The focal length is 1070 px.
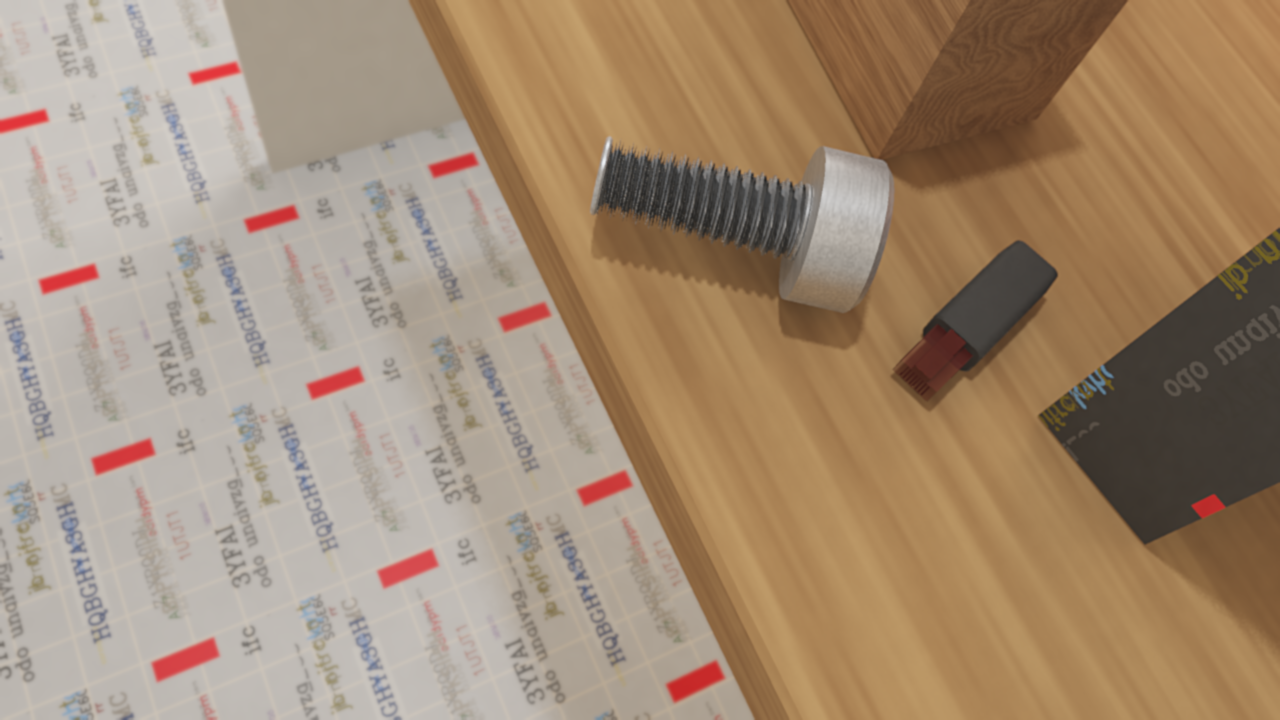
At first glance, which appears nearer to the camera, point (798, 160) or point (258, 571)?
point (798, 160)

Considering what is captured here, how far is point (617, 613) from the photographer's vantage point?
1.062 meters

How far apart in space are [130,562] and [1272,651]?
3.273 ft

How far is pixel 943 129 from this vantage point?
0.294 meters

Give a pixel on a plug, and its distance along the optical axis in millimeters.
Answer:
(977, 318), 266 millimeters

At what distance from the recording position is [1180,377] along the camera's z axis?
0.738 ft

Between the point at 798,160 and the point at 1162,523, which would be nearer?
the point at 1162,523

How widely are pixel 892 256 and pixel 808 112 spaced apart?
4.9cm

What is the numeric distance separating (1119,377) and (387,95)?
1061 millimetres

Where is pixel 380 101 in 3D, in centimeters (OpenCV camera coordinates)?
(-28.7, -28.6, 118.6)

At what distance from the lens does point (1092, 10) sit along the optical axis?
0.265m

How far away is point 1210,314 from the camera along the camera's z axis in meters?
0.211

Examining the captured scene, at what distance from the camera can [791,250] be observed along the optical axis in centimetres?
25.8

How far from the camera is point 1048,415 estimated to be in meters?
0.266

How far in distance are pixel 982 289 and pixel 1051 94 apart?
7.0 centimetres

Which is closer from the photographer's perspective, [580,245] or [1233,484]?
[1233,484]

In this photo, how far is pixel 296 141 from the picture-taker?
3.881ft

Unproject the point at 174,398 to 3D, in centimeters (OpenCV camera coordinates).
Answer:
(-47.3, 3.9, 108.8)
